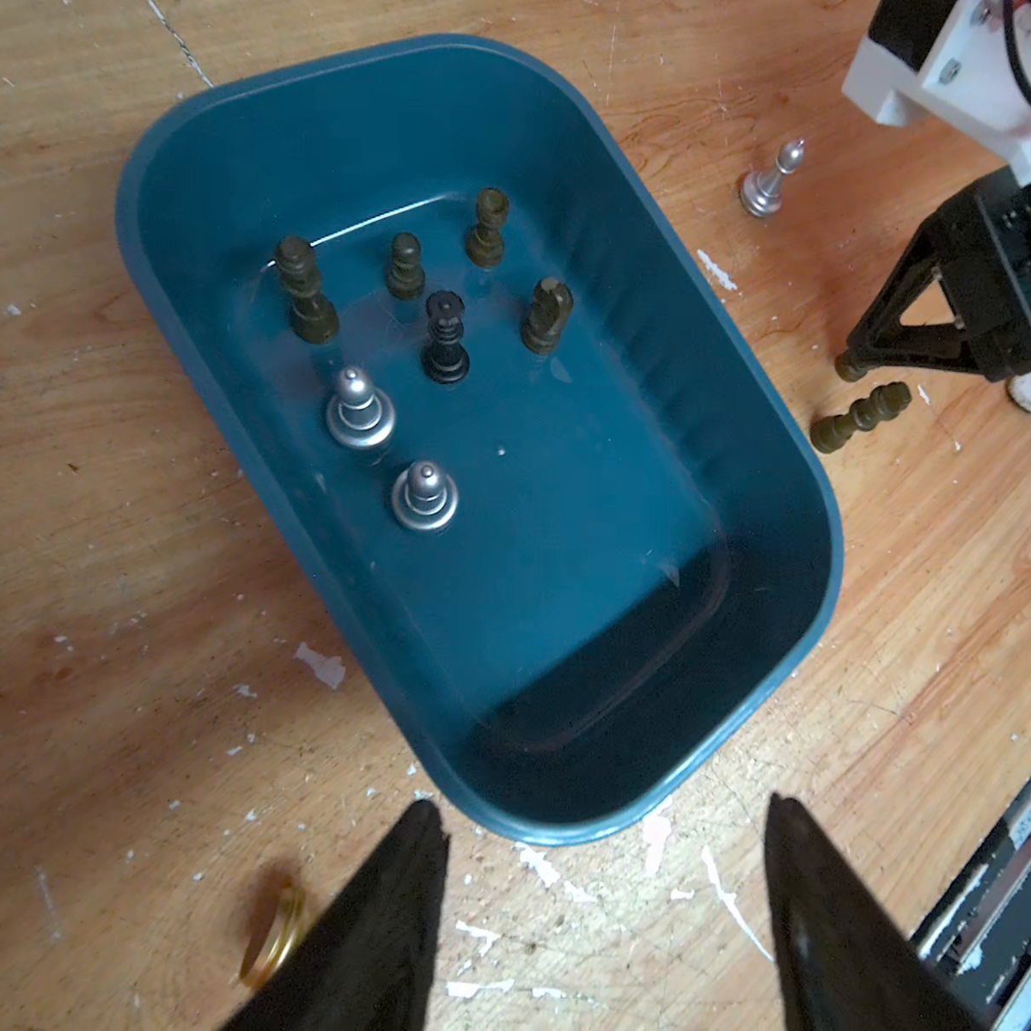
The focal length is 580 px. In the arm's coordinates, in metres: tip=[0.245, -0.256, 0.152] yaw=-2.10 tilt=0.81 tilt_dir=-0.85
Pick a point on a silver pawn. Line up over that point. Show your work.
Silver pawn: at (762, 184)
Where the gripper would land: (485, 746)
Error right in the image ≈ 0.135 m
Error up in the image ≈ 0.265 m
Image right, in the arm's axes = (cos(yaw), sin(yaw)) = (cos(-2.10), sin(-2.10)) = (-0.505, -0.863)
Image up, in the arm's axes = (-sin(yaw), cos(yaw)) = (0.863, -0.505)
Move = error right × image right + error up × image up = 0.135 × (-0.505, -0.863) + 0.265 × (0.863, -0.505) = (0.161, -0.250) m
Goal = tip + move = (0.245, -0.256) + (0.161, -0.250) = (0.406, -0.506) m
Length of the move = √(0.161² + (-0.250)²) = 0.297 m
Lined up to begin with (within 0.02 m)? 0.297 ≥ 0.02, so no
